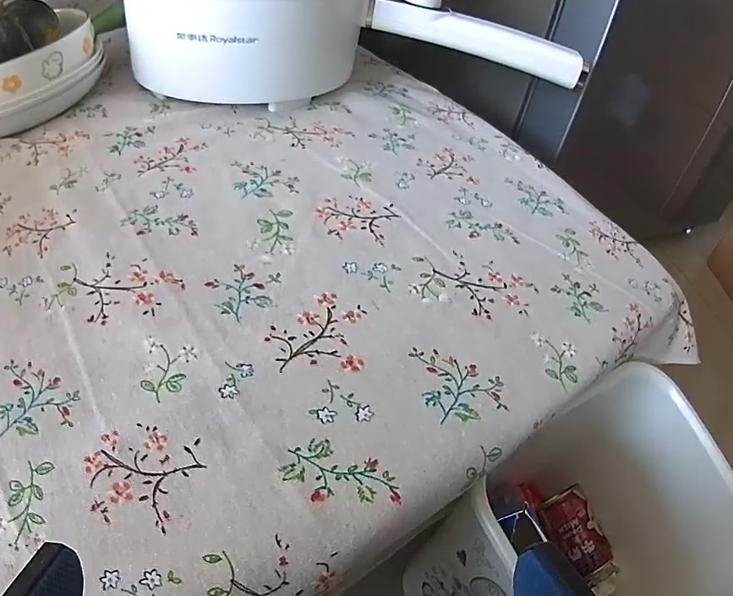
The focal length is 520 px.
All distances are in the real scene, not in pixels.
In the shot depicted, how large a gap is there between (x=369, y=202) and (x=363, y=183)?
25 millimetres

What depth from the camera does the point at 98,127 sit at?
381mm

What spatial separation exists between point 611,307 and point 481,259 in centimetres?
9.9

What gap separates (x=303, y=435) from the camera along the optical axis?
0.230m

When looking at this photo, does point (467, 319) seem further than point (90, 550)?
Yes

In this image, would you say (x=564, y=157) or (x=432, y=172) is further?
(x=564, y=157)

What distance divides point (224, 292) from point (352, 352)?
0.258 feet

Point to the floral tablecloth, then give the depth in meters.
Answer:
[147, 301], 0.266 meters

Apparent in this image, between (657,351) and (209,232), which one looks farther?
(657,351)

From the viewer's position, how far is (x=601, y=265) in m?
0.368

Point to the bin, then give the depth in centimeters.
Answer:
(671, 470), 37.6 centimeters

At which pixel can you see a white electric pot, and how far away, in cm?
[246, 24], 35.8 cm

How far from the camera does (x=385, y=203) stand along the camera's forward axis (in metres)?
0.364

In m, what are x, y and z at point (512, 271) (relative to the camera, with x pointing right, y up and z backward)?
(0.098, 0.020, -0.339)

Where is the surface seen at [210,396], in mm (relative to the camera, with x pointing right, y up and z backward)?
(-73, -46, -233)

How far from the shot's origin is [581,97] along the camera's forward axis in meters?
0.516

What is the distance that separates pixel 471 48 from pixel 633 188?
448 millimetres

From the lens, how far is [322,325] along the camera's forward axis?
0.277 metres

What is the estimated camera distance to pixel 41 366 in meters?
0.228

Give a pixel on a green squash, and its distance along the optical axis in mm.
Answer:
[21,49], 338 mm

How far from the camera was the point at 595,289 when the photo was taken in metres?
0.346
